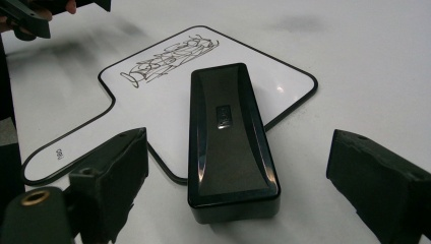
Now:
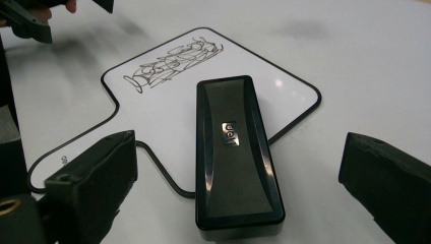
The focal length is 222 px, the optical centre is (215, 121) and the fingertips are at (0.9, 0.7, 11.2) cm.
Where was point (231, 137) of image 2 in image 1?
[225, 119]
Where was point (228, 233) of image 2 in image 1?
[222, 212]
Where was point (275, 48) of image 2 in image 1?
[271, 41]
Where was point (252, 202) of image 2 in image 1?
[246, 180]
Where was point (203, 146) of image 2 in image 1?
[196, 129]
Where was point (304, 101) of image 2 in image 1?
[300, 87]
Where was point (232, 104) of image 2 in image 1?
[226, 89]
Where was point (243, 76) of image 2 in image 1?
[237, 64]
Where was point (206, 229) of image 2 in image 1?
[199, 207]
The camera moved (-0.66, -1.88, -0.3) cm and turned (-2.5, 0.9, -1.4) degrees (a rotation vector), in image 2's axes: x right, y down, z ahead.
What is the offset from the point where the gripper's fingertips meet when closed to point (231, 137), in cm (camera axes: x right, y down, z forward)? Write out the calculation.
Match in image 1: (225, 119)
Lens distortion: small
With the camera's turn undone = (225, 119) rotated by (2.5, -0.9, 1.4) degrees = (222, 110)
Shift in y = 110 - 137 = -27 px
Pixels from centre = 110 - 121 = -11 px
Depth = (focal length · move down - pixels from centre · move ahead) / shift = (222 · (-1.88) - (-11) · (-0.3)) / (-27) = (-417.36 - 3.3) / (-27) = -420.66 / (-27) = 15.6 cm
Right of the camera = (x - centre x) · depth / focal length = (231 - 215) · 15.6 / 222 = 1.1 cm
Down from the camera = (y - centre y) · depth / focal length = (137 - 121) · 15.6 / 222 = 1.1 cm
Offset = (right, down, depth) - fingertips = (1.1, 1.1, 15.6) - (0.9, 0.7, 11.2) = (0.2, 0.4, 4.4) cm
Between the fingers? no
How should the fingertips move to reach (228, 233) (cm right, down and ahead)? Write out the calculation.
Match in image 1: (222, 212)
Lens distortion: small
With the camera's turn undone = (222, 212) rotated by (2.5, -0.9, 1.4) degrees = (216, 201)
Shift in y = 201 - 233 = -32 px
Pixels from centre = 201 - 121 = 80 px
Depth = (focal length · move down - pixels from centre · move ahead) / shift = (222 · (-1.88) - 80 · (-0.3)) / (-32) = (-417.36 - (-24)) / (-32) = -393.36 / (-32) = 12.3 cm
Right of the camera = (x - centre x) · depth / focal length = (228 - 215) · 12.3 / 222 = 0.7 cm
Down from the camera = (y - centre y) · depth / focal length = (233 - 121) · 12.3 / 222 = 6.2 cm
Offset = (right, down, depth) - fingertips = (0.7, 6.2, 12.3) - (0.9, 0.7, 11.2) = (-0.2, 5.5, 1.1) cm
Between the fingers? no
